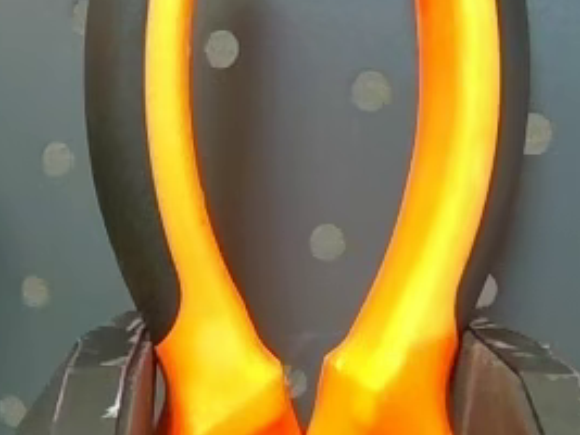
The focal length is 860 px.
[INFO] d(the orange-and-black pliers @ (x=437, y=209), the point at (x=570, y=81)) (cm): 2.9
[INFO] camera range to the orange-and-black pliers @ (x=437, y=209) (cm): 13.2
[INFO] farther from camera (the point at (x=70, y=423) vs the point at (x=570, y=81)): point at (x=570, y=81)
